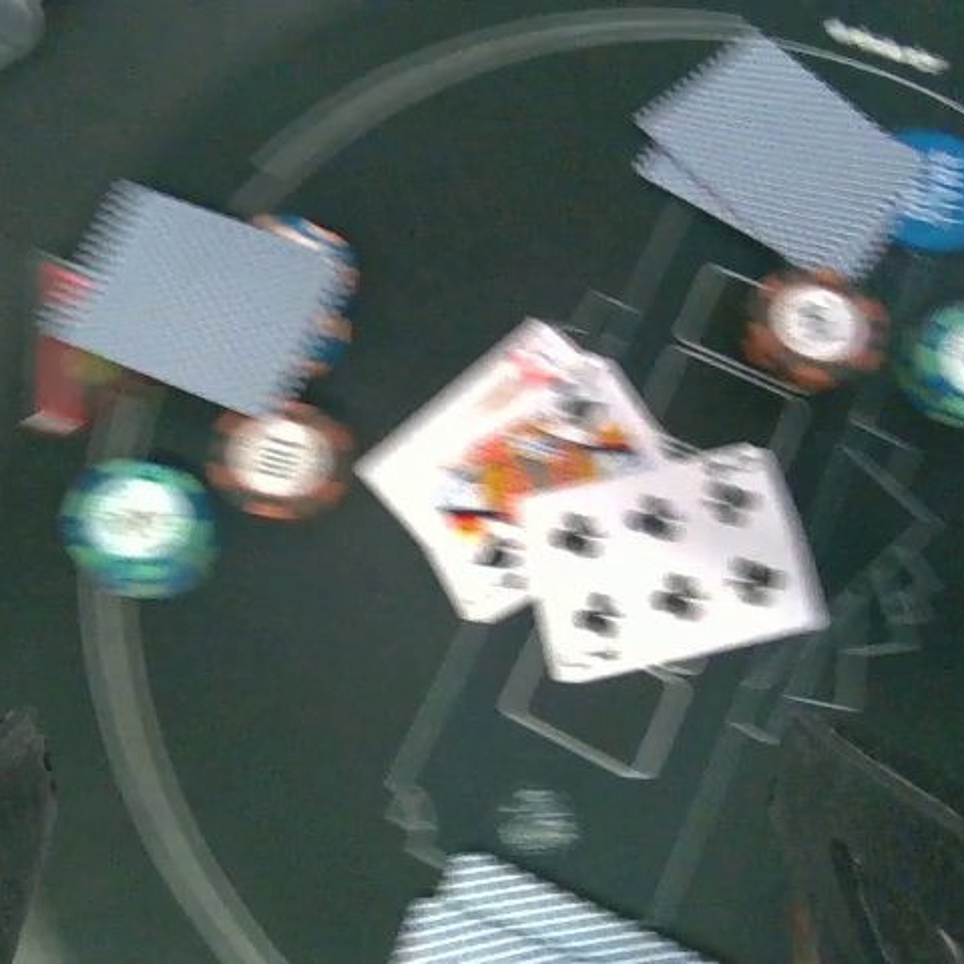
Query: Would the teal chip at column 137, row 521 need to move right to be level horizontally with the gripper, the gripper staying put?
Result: Yep
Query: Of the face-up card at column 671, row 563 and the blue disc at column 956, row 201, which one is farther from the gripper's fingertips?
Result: blue disc
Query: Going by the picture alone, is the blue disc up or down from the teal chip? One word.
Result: up
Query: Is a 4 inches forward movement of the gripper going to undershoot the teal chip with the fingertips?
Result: Yep
